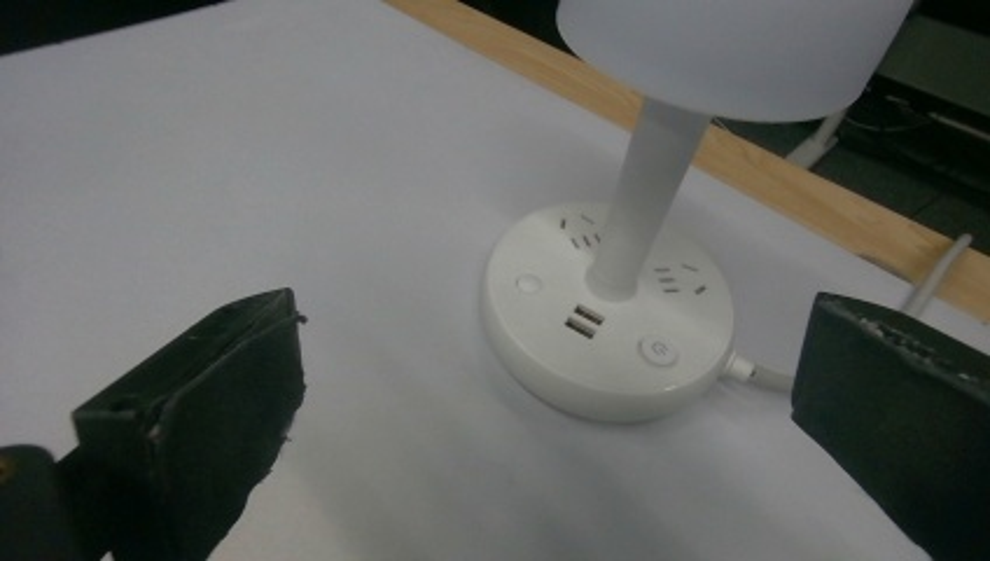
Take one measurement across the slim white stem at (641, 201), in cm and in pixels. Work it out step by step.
Actual size ~ 1.9 cm
Edge pixels: (618, 193), (666, 211)
Size in pixels = sqrt((666 - 618)**2 + (211 - 193)**2) = 51 px
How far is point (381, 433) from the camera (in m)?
0.21
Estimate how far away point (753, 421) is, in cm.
22.8
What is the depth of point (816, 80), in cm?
12.0
